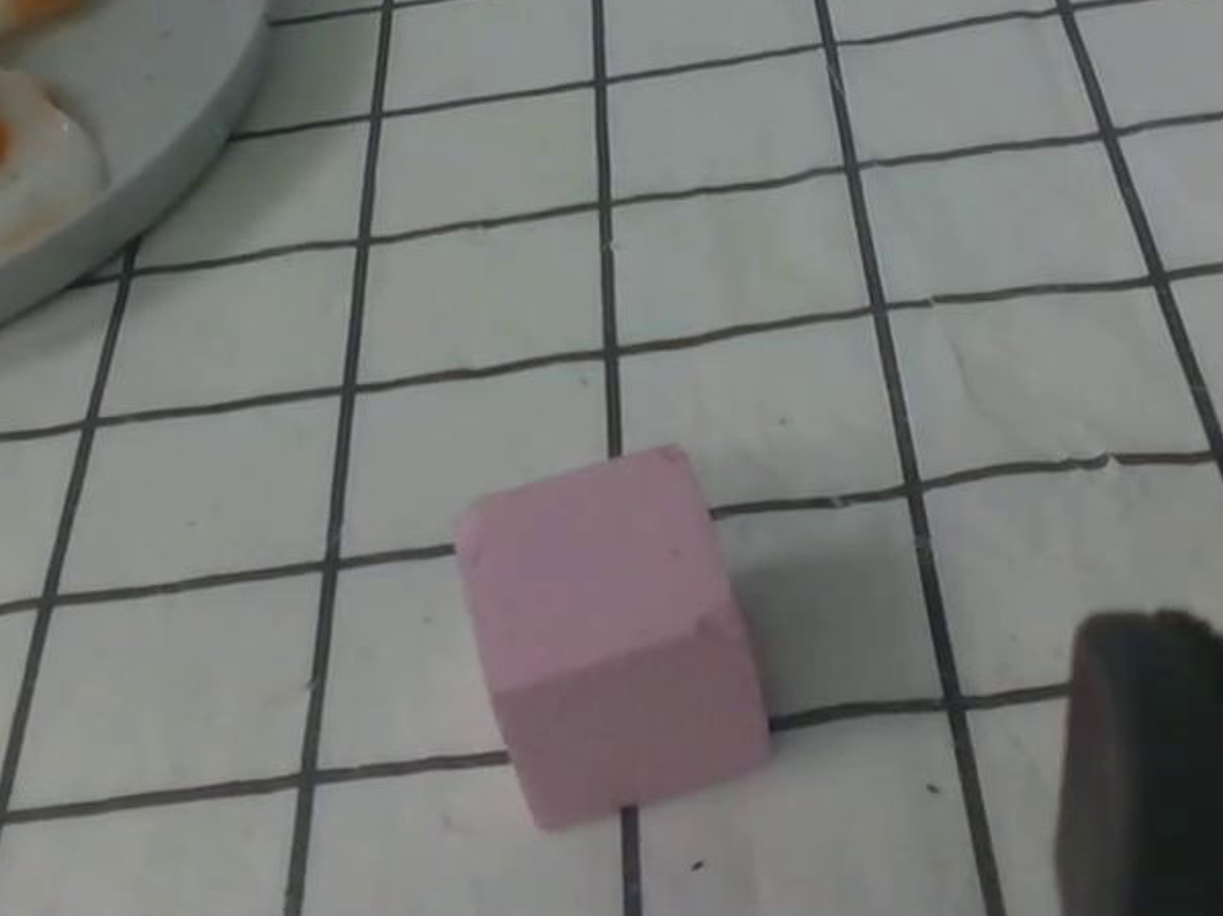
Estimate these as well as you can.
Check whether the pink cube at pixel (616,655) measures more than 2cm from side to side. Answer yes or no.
yes

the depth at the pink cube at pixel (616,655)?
24cm

